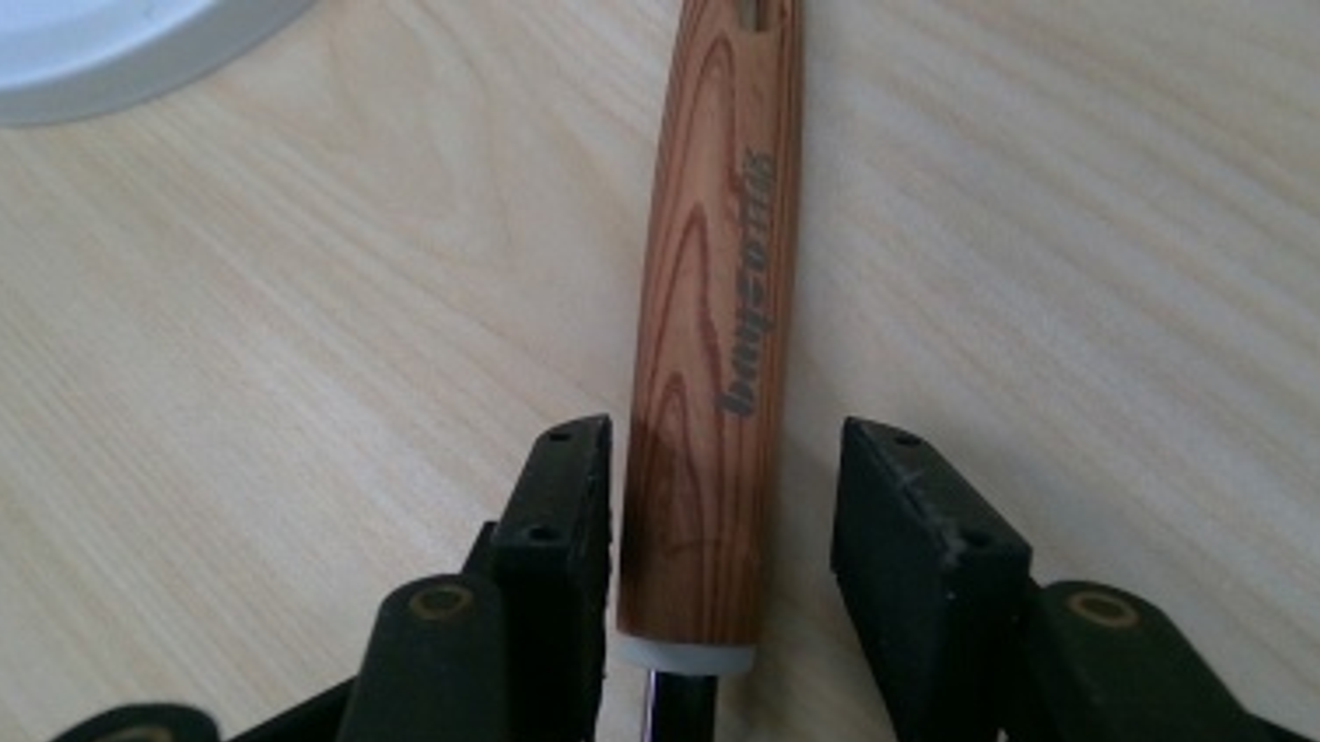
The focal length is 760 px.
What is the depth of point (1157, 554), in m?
0.114
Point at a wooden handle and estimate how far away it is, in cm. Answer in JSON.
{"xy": [719, 246], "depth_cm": 11.2}
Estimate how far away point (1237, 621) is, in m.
0.111
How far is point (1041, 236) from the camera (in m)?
0.119
